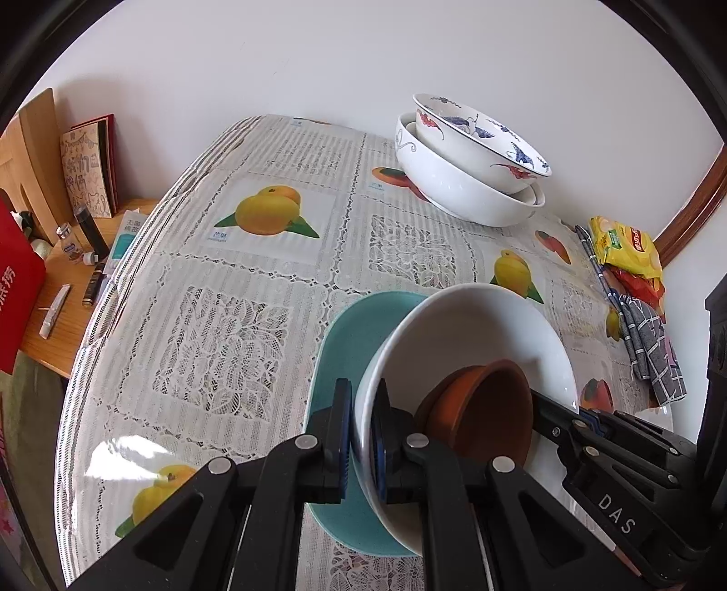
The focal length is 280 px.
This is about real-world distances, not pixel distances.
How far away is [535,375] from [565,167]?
1.503ft

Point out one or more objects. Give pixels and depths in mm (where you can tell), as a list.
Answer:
- teal plate (349, 328): 144 mm
- brown dish (485, 414): 123 mm
- yellow snack bag (626, 245)
- side table (49, 282)
- checked cloth (654, 353)

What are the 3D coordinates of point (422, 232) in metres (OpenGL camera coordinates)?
(0.061, 0.081, -0.257)

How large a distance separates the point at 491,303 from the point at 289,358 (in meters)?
0.120

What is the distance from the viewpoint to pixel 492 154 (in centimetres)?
20.1

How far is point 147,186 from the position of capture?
402 mm

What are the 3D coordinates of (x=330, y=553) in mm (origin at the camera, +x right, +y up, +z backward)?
(-16, -133, -115)

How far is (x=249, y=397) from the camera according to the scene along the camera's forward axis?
14.9cm

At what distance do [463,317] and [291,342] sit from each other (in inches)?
4.09

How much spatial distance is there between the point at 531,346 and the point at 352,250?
152 millimetres

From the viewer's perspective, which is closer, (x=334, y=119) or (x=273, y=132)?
(x=273, y=132)

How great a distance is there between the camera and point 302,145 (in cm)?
29.3

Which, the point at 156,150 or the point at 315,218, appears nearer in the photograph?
the point at 315,218

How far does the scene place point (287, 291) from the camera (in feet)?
0.619

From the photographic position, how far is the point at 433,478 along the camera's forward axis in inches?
2.44

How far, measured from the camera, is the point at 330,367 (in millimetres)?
134

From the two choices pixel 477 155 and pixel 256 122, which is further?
pixel 256 122

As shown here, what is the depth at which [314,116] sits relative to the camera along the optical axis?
33.4 centimetres
